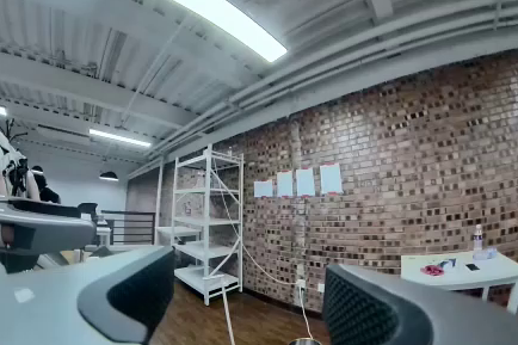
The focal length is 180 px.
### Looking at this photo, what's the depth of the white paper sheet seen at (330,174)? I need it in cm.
172.9 centimeters

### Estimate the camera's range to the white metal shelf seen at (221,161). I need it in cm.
259.7 centimeters

